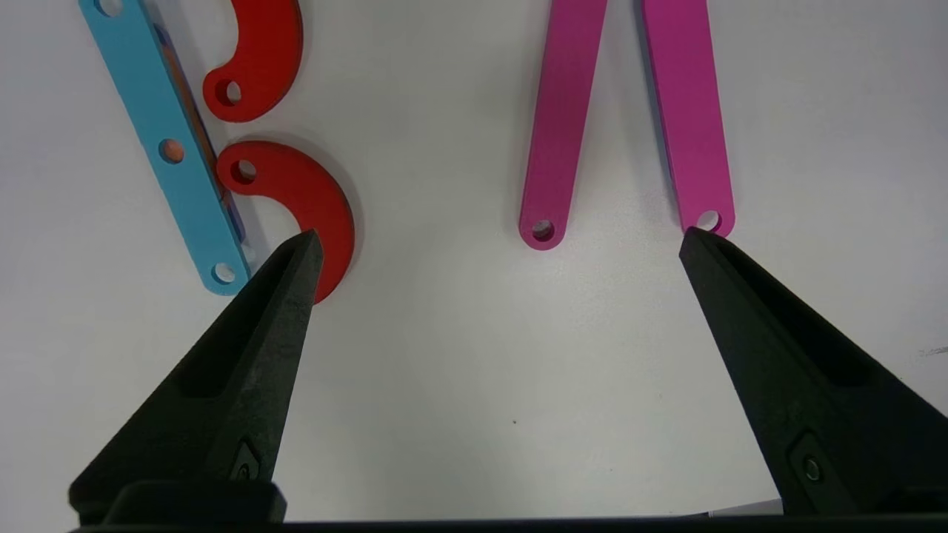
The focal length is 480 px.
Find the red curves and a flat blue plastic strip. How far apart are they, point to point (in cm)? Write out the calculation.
Red curves: pixel (296, 200), depth ≈ 18.6 cm
Flat blue plastic strip: pixel (167, 145), depth ≈ 17.8 cm
Offset across the image ≈ 5.0 cm
Depth offset = 18.6 - 17.8 = 0.8 cm
Distance = √(offset across the image² + depth offset²) = √(5.0² + 0.8²) = 5.1 cm
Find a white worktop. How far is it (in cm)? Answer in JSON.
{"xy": [475, 370], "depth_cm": 22.1}
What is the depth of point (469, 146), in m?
0.185
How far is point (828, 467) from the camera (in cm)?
7.4
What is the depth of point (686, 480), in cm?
24.1
